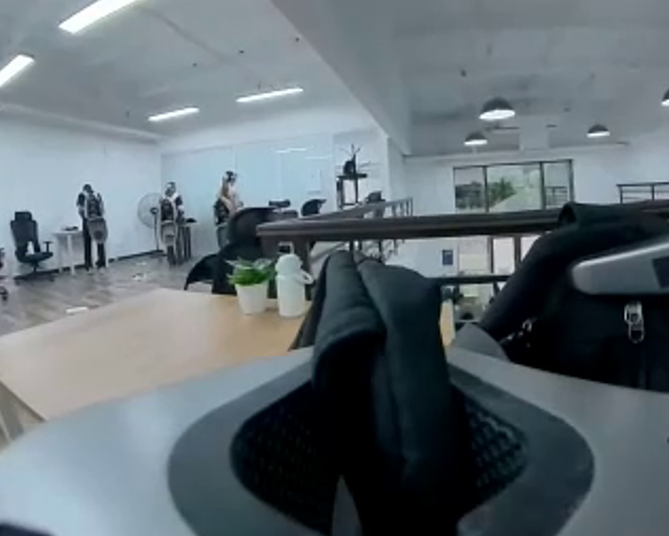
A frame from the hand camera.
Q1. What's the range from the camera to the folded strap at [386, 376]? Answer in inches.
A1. About 3.9 in from the camera.

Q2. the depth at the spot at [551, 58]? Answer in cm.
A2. 402.9 cm or so.

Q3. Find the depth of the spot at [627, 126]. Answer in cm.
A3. Looks like 488.3 cm.

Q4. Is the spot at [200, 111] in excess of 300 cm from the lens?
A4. Yes

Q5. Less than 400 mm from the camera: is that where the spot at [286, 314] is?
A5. No

